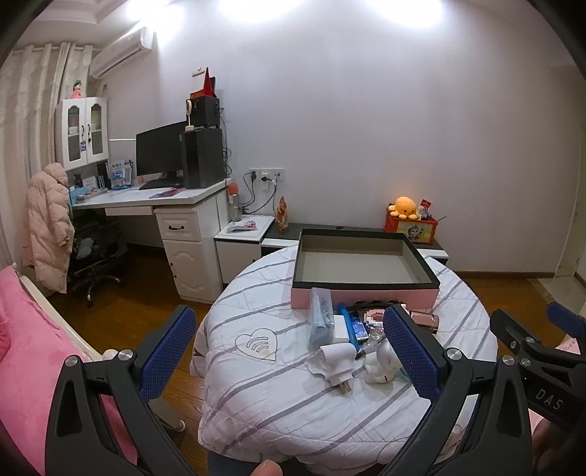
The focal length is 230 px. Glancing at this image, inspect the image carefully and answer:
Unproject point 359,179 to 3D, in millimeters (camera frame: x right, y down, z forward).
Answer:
(492, -418, 1440)

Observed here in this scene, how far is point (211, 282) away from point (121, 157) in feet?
5.329

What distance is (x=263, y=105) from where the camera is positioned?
132.9 cm

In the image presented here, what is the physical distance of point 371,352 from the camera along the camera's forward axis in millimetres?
281

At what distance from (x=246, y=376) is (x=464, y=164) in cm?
183.1

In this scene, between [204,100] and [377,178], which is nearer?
[204,100]

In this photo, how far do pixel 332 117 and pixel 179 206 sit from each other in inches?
43.14

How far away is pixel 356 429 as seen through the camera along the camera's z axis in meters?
0.186

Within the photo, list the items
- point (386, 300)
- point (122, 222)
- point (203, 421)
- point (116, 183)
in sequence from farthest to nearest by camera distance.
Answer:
point (122, 222) > point (116, 183) > point (386, 300) > point (203, 421)

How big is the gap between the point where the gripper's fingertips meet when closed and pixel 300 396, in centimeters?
19.6

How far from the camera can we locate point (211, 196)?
4.255ft

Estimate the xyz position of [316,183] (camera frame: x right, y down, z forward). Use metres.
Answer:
(0.198, -0.395, 1.507)

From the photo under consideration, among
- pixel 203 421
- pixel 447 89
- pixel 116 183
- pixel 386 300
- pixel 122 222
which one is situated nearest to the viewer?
pixel 203 421

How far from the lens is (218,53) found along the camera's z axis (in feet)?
3.880

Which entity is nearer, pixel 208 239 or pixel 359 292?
pixel 359 292

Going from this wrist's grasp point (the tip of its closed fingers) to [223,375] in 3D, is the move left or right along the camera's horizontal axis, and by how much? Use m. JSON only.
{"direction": "left", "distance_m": 0.091}

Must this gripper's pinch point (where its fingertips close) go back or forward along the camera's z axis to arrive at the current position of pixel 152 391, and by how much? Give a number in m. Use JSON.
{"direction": "back", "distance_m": 0.072}

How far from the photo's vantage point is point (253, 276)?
0.487 m

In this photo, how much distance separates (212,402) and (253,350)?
0.342 ft

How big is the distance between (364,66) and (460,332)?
5.110 ft

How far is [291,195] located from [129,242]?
192.7 centimetres

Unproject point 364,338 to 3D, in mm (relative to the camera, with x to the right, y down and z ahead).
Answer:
(119, 150, 310)

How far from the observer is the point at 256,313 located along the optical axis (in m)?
0.382

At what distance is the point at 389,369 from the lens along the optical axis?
23.3 cm

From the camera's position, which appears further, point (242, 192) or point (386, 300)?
point (242, 192)

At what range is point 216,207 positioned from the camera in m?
1.374

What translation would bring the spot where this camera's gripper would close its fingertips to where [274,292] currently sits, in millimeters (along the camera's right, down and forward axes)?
(-26, 66, 307)
